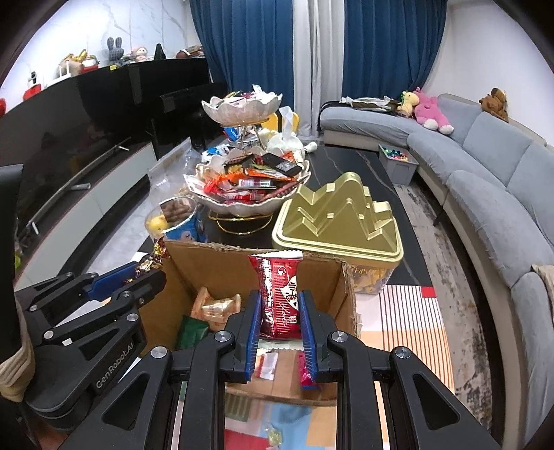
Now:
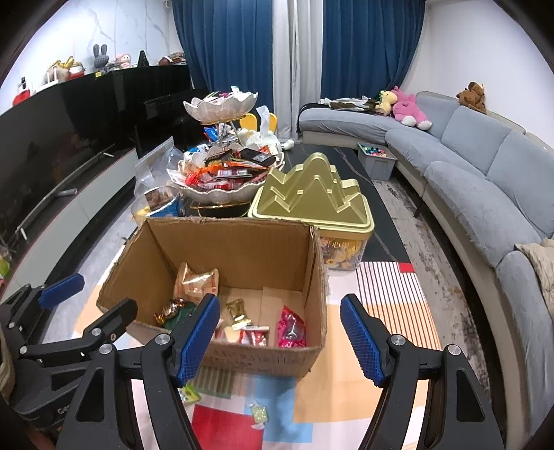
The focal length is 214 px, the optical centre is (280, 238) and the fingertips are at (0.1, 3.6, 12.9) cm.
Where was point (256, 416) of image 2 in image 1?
[271, 440]
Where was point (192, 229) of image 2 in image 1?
[214, 256]
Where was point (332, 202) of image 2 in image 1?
[364, 228]
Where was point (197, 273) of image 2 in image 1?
[217, 298]
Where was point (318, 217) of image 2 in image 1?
[348, 243]
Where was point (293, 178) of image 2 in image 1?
[323, 199]
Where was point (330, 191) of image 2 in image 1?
[362, 216]
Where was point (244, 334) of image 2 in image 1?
[264, 361]
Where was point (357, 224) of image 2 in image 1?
[387, 252]
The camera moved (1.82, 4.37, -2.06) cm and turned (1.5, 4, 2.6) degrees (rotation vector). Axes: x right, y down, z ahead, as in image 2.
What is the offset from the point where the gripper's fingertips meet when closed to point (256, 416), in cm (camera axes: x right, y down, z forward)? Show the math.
Match in image 1: (271, 440)
Lens distortion: too large to triangulate
Depth ≈ 19.4 cm
Right of the camera ≈ -2.9 cm
Down from the camera ≈ 21.9 cm
From the fingertips = (right, down, depth) - fingertips = (-2.9, 21.9, 19.4) - (0.1, 3.6, 12.9) = (-3.0, 18.3, 6.5) cm
If I closed now, would that point be between the fingertips? no
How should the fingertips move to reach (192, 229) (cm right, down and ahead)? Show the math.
Match in image 1: (214, 256)
Lens distortion: small
Without the rotation = (214, 256) rotated by (-1.5, -4, -2.6) degrees = (198, 266)
Shift in y = 266 - 229 = 37 px
Pixels from centre = 266 - 238 = 28 px
Depth = (focal length · move down - pixels from centre · move ahead) / shift = (214 · 4.37 - 28 · (-2.06)) / 37 = (935.18 - (-57.68)) / 37 = 992.86 / 37 = 26.8 cm
Right of the camera ≈ -11.7 cm
Down from the camera ≈ -1.2 cm
From the fingertips = (right, down, depth) - fingertips = (-11.7, -1.2, 26.8) - (0.1, 3.6, 12.9) = (-11.8, -4.8, 13.9) cm
If I closed now, would that point be between the fingertips? no
